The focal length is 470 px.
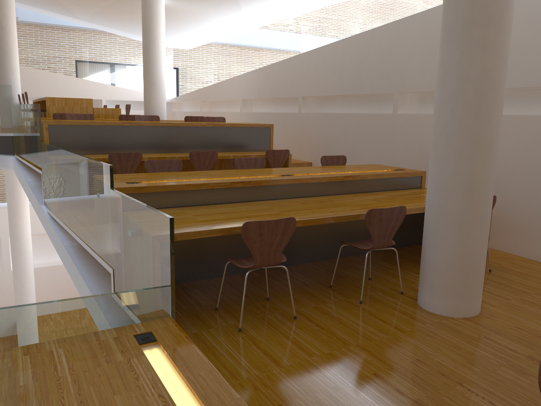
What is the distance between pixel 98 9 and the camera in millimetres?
10445

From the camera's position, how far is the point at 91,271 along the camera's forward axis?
4.30 meters

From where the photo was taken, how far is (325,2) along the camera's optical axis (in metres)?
7.25

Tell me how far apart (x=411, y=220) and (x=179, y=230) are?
2.85 metres

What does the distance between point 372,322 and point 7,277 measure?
11.7m

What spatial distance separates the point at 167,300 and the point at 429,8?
183 inches

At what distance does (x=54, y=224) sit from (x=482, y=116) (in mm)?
4471

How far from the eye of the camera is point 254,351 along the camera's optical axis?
8.69 ft

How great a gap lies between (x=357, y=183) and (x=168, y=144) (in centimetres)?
299

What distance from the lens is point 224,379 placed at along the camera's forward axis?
195 cm

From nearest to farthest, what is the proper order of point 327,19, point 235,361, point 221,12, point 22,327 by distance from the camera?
point 22,327 → point 235,361 → point 327,19 → point 221,12

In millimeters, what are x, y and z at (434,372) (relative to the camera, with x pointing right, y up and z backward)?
(866, -897, -2474)

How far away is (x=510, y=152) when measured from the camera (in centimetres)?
467

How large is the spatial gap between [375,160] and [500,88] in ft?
11.2

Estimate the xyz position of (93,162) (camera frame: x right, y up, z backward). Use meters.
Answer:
(-1.38, 0.32, -3.66)

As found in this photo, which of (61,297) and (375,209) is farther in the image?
(61,297)

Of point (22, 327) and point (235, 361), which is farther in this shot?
point (235, 361)

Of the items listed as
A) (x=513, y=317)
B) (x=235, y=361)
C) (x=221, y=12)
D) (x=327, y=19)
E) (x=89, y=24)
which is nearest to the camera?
(x=235, y=361)

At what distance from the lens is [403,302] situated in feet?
11.2

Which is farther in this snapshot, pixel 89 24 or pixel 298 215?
pixel 89 24

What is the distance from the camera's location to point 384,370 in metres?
2.49

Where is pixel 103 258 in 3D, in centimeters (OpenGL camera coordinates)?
(-131, -43, -366)

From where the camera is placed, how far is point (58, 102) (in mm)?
8097
